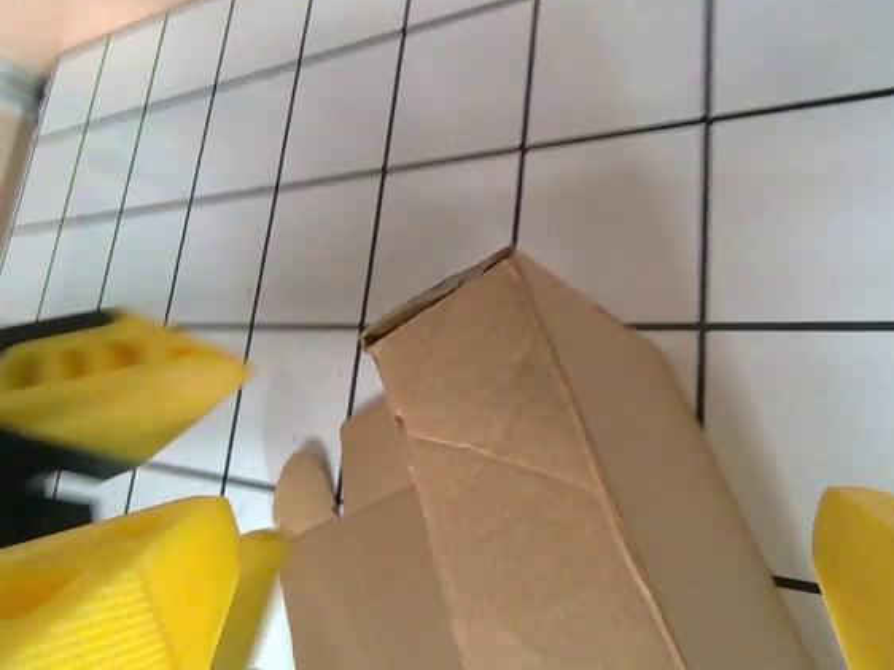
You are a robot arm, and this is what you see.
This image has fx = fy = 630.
From the wrist camera view, how far is the box at (525, 497) from the fingertips?

46 millimeters

